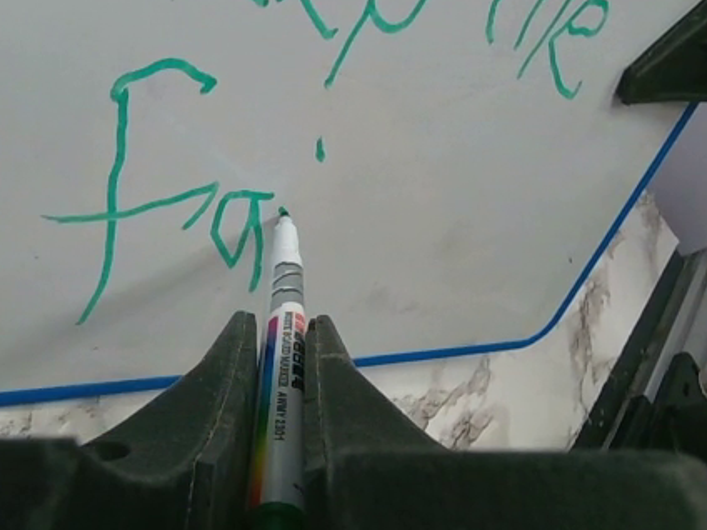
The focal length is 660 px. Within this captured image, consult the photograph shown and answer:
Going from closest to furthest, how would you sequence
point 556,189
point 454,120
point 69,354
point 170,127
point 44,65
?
point 44,65 < point 170,127 < point 69,354 < point 454,120 < point 556,189

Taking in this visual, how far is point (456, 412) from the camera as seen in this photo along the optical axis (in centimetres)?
35.2

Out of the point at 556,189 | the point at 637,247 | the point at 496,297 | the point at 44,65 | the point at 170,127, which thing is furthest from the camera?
the point at 637,247

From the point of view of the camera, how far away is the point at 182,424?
87mm

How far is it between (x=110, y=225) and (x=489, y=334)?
0.688 feet

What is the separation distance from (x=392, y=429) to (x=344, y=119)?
0.14 metres

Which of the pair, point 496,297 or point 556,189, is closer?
point 556,189

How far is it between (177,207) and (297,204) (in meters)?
0.04

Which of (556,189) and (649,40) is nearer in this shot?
(649,40)

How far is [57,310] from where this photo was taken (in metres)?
0.19

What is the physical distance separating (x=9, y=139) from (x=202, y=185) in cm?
5.6

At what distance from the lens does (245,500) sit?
3.79 inches

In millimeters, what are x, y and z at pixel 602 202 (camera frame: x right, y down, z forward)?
(117, -30, 313)

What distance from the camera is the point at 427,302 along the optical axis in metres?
0.29

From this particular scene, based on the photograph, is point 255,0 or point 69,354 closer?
point 255,0

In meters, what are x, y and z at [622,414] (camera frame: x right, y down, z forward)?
(0.188, 0.104, 0.470)

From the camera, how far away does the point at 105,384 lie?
0.22 m

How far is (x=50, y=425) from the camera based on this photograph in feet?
0.70

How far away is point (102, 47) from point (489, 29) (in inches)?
4.81

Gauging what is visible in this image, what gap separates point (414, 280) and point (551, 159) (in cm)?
7.5

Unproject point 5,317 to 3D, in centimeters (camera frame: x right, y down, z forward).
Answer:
(-10.2, 1.5, 18.5)

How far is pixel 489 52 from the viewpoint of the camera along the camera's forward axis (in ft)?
0.71

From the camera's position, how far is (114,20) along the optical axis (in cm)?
15.1
